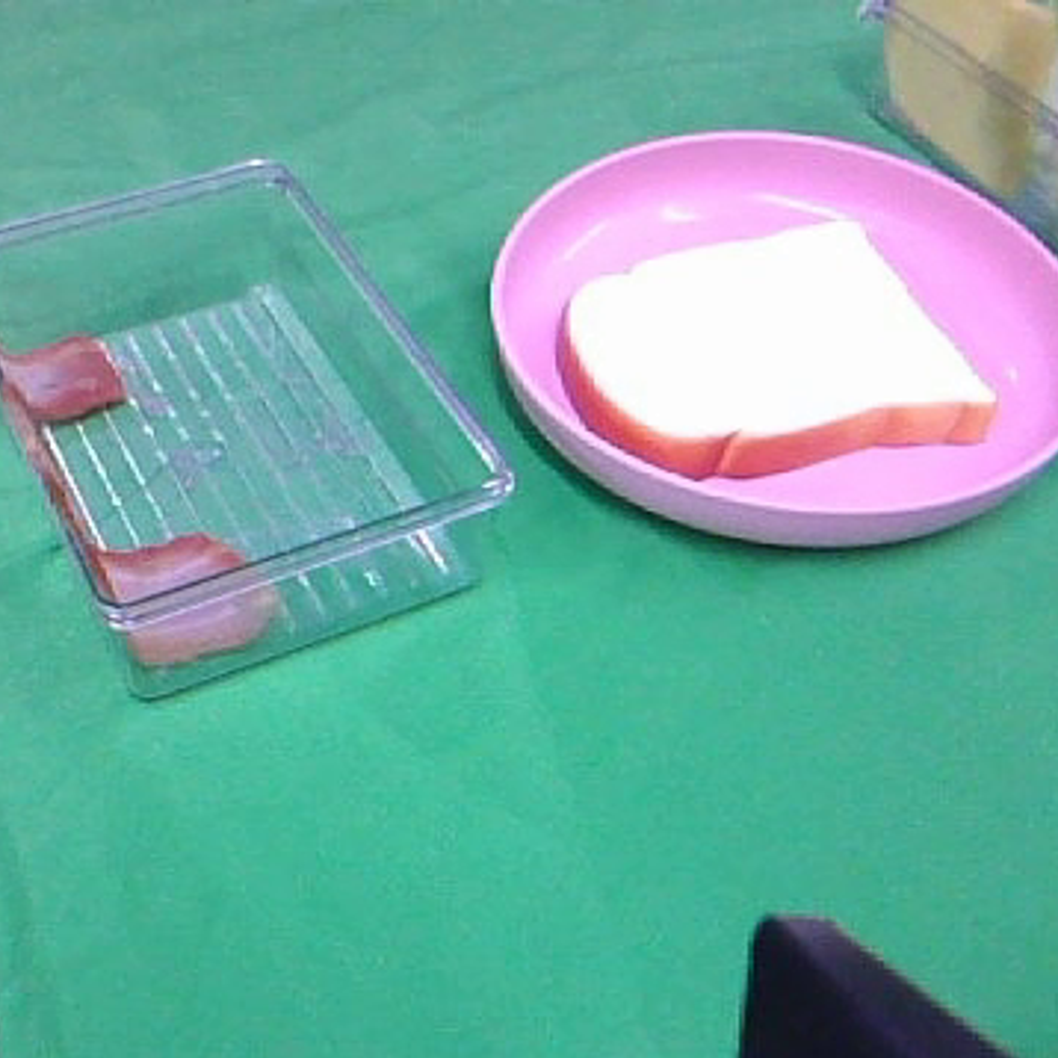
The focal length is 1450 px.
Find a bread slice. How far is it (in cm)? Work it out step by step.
Pixel: (772, 353)
Opposite edges: (566, 383), (934, 326)
Span in the image = √((934 - 566)² + (383 - 326)²) = 372 px
Real span ≈ 13.2 cm
Depth = focal length × real span / span in the image = 1450 × 13.2 / 372 = 51.5 cm
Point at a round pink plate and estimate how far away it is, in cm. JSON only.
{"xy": [985, 279], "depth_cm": 55.2}
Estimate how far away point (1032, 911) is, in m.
0.40
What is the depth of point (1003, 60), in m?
0.58
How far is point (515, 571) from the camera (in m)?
0.48
